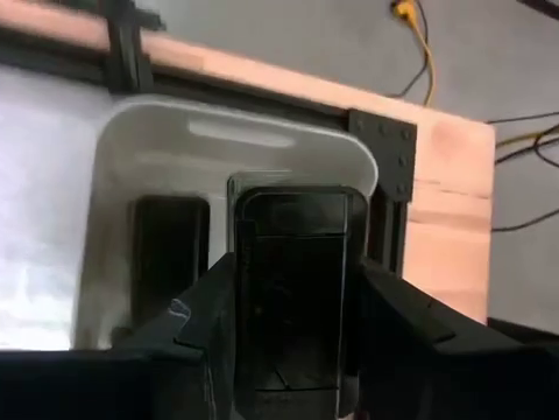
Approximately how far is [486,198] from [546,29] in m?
1.593

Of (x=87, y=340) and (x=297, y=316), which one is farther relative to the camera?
(x=87, y=340)

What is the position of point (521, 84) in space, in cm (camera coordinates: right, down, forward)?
(89.5, -46.5, 143.3)

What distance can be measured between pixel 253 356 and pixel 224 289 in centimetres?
1.9

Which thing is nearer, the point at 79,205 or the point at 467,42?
the point at 79,205

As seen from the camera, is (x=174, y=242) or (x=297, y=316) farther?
(x=174, y=242)

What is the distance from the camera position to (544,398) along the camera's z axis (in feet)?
0.140

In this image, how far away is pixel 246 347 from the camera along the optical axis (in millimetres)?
87

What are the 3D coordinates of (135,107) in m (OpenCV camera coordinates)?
(-0.072, -0.051, 0.187)

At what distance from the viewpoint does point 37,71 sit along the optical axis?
0.705 feet

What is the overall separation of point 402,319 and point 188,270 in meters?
0.140

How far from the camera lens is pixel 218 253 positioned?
20.0cm

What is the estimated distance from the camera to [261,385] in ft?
0.291

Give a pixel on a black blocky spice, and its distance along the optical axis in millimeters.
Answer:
(288, 274), 86 millimeters

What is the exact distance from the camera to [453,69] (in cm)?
131.3

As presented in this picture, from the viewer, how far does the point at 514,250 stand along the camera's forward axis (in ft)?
4.755

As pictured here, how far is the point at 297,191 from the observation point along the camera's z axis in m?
0.085
